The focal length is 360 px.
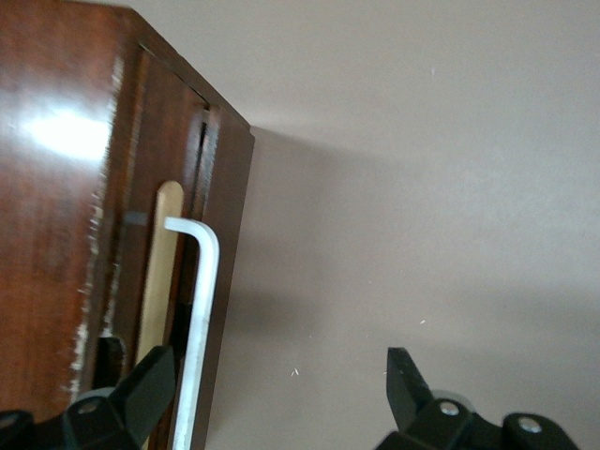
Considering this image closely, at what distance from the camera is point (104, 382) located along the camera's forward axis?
0.181 metres

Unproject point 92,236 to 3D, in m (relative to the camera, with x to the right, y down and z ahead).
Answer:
(-0.091, 0.003, 0.156)

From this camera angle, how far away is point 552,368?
33.8 centimetres

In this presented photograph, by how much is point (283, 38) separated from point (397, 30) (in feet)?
0.359

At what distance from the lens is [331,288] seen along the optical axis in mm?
360

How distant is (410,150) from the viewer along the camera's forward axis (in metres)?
0.347

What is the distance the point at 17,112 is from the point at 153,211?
72 mm

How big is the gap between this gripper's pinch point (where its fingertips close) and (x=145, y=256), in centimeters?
9.7

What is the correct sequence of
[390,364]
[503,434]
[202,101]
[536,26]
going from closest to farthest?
[503,434], [390,364], [202,101], [536,26]

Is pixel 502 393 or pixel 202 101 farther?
pixel 502 393

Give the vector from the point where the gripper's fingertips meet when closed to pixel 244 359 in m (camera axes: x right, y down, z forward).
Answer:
(-0.050, 0.072, 0.208)

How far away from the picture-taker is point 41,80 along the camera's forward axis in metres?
0.155

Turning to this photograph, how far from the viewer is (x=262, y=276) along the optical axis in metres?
0.367

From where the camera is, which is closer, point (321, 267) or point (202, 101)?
point (202, 101)

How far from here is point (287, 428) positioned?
370 mm

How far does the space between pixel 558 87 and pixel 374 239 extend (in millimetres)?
217

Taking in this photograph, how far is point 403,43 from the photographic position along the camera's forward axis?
13.52 inches

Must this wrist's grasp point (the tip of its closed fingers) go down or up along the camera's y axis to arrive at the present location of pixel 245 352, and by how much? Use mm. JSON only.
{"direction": "down", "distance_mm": 65}

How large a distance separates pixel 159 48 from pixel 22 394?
0.171 metres

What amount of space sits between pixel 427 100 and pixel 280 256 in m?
0.205

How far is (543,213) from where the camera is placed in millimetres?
335

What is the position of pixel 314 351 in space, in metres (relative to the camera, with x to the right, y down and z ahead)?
(0.012, 0.122, 0.364)

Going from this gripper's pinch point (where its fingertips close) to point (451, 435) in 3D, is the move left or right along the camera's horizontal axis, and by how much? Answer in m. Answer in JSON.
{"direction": "right", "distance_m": 0.048}

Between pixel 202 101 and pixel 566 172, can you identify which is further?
pixel 566 172

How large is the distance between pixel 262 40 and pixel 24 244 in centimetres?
29.1

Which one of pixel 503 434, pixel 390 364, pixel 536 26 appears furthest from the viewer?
pixel 536 26

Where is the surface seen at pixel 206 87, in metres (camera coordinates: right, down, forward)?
(-0.063, -0.093, 0.238)
